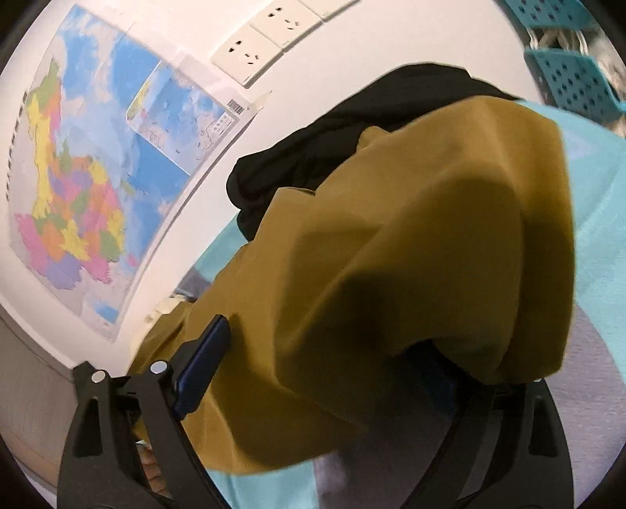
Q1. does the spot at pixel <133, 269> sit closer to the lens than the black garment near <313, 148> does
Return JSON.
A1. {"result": false}

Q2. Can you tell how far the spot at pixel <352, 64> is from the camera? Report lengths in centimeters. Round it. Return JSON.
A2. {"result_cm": 29}

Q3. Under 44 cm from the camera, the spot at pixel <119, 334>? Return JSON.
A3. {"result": false}

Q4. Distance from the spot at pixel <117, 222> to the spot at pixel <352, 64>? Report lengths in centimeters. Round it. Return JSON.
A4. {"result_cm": 57}

